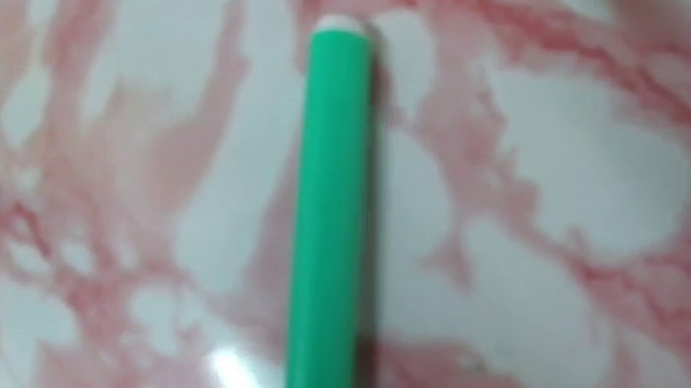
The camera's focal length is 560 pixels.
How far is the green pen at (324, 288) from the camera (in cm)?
12.5
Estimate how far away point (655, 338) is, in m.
0.11
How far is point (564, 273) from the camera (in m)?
0.12
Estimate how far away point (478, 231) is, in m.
0.12
